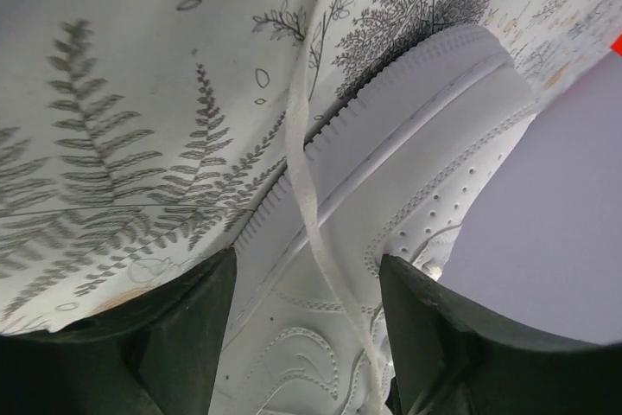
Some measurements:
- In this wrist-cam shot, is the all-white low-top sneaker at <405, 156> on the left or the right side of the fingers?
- right
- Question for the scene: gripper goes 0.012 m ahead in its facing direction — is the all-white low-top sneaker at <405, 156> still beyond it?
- yes
